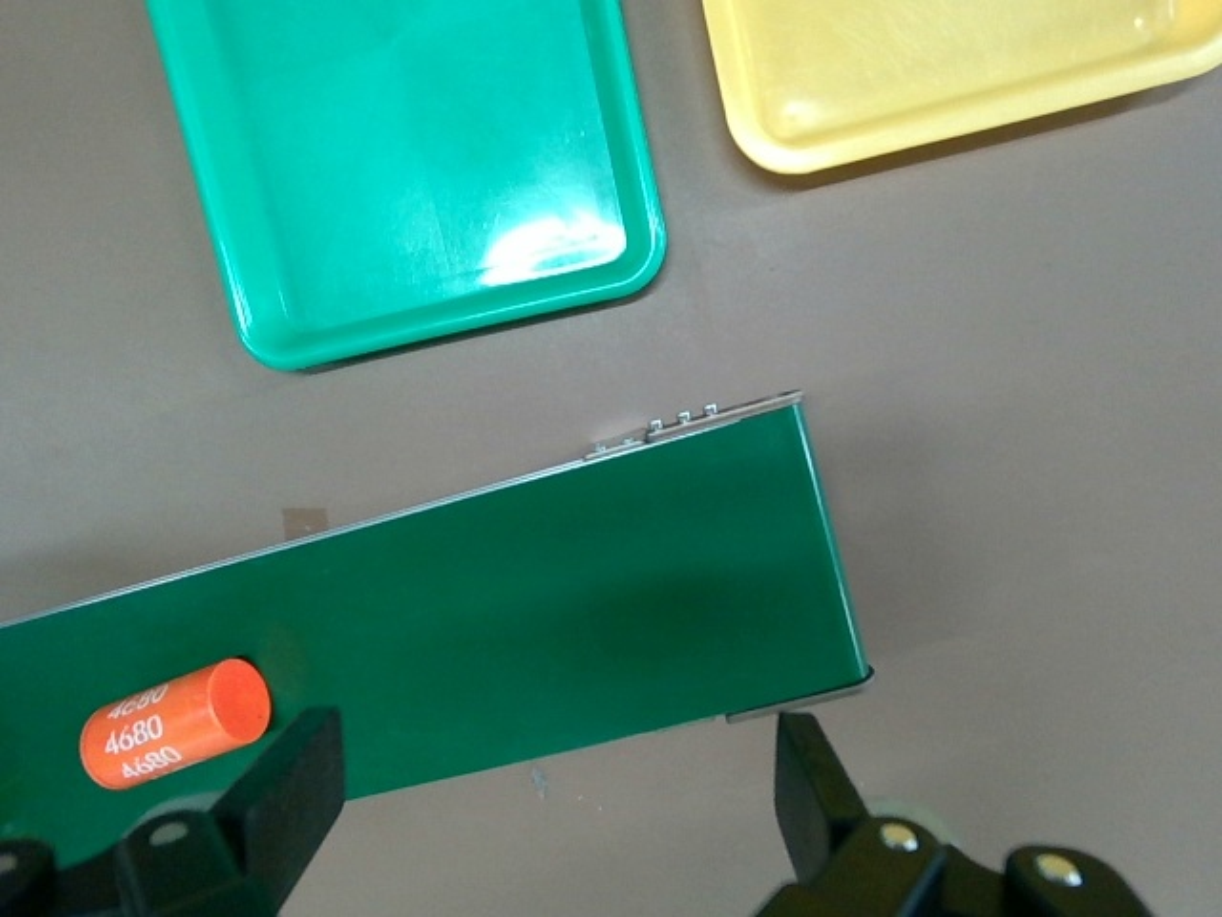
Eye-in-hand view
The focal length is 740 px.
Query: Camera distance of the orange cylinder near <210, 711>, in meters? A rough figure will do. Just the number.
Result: 0.38
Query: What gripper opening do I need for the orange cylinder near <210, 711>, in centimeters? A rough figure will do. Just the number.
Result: 4
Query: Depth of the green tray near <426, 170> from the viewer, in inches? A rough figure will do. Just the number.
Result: 17
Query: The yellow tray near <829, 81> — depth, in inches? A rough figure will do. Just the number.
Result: 16
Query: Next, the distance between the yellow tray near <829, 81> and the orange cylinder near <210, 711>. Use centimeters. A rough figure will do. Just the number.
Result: 47
